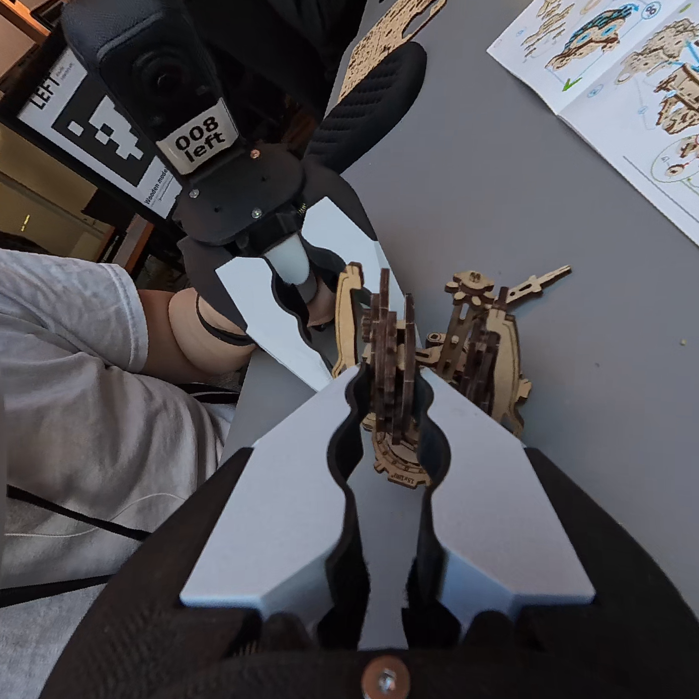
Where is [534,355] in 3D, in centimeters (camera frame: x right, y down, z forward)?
(8.4, 0.3, 17.3)

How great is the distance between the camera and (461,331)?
147 millimetres

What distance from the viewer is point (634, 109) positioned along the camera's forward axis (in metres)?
0.196

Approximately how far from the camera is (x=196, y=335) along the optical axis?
496 millimetres

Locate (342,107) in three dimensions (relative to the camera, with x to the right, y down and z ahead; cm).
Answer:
(0.0, -27.5, 51.4)

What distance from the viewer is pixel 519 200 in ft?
0.756

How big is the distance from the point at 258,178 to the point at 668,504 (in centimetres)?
24.0

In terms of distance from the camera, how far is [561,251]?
19.0 cm

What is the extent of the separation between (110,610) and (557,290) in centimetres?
19.0

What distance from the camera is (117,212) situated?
319.3 cm

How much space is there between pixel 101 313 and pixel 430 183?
1.162ft

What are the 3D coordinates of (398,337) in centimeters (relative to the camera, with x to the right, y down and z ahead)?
(1.8, -0.3, 13.8)

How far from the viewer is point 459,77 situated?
366 mm

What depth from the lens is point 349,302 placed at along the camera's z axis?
155mm

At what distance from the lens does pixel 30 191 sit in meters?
4.860
